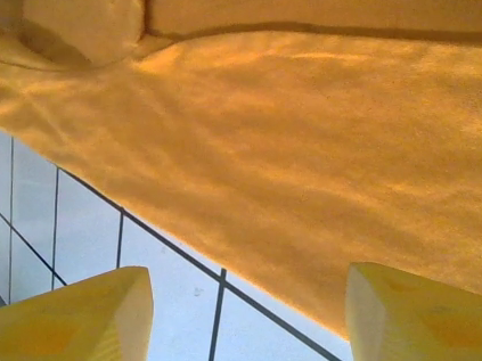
tip-to-t-shirt at <332, 15> offset (mm; count left and down and forward as positive) = [-34, -31, 109]
